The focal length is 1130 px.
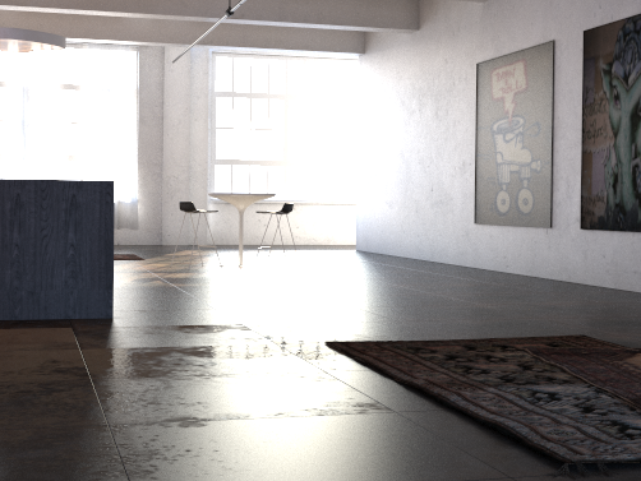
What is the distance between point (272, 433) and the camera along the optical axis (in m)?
4.04

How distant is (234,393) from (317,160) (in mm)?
18032

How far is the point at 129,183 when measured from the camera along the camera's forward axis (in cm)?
2146

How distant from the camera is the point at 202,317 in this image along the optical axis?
812 centimetres

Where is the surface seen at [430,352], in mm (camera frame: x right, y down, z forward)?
(600, 608, 6113)

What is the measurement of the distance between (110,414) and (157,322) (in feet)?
11.1

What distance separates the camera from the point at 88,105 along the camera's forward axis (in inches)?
838

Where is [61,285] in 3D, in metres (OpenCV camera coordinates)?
(-1.78, 0.31, 7.90)

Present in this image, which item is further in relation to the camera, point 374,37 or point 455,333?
point 374,37

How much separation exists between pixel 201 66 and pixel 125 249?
169 inches

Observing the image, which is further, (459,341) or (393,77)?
(393,77)

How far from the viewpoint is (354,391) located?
4950 mm

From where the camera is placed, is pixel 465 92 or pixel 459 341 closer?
pixel 459 341

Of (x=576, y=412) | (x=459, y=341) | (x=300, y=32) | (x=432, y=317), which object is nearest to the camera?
(x=576, y=412)

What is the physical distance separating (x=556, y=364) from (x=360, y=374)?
98 centimetres

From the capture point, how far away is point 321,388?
16.4 ft

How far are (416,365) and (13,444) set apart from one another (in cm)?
232

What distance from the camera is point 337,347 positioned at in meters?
6.39

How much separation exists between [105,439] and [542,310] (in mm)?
5483

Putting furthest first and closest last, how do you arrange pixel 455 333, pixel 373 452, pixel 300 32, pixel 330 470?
pixel 300 32 → pixel 455 333 → pixel 373 452 → pixel 330 470

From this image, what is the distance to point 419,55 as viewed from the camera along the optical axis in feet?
55.7

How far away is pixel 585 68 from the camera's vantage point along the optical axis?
1185 centimetres

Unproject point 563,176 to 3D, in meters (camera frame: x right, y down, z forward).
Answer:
(2.68, -0.70, 12.36)
